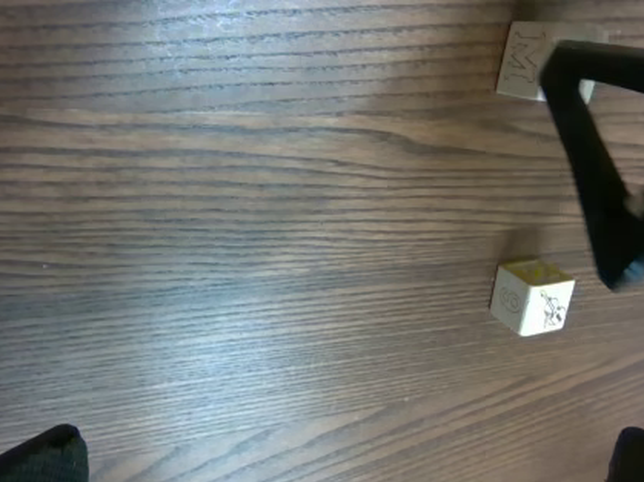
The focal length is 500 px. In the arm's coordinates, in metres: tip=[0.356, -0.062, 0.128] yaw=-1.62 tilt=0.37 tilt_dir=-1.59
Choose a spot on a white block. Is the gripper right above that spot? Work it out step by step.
White block: at (534, 286)
Spot straight below the gripper: (219, 225)
Gap right in the picture: about 0.150 m
Gap up in the picture: about -0.042 m
Picture right, in the arm's axes = (cos(yaw), sin(yaw)) = (cos(-1.62), sin(-1.62)) = (-0.049, -0.999)
Picture up, in the arm's axes = (-sin(yaw), cos(yaw)) = (0.999, -0.049)
Move = gap right * picture right + gap up * picture up = 0.150 * (-0.049, -0.999) + (-0.042) * (0.999, -0.049) = (-0.049, -0.148) m
Target = tip + move = (0.356, -0.062) + (-0.049, -0.148) = (0.307, -0.210) m
Length of the move = sqrt((-0.049)^2 + (-0.148)^2) = 0.156 m
Lined up (within 0.02 m)? 0.156 >= 0.02, so no
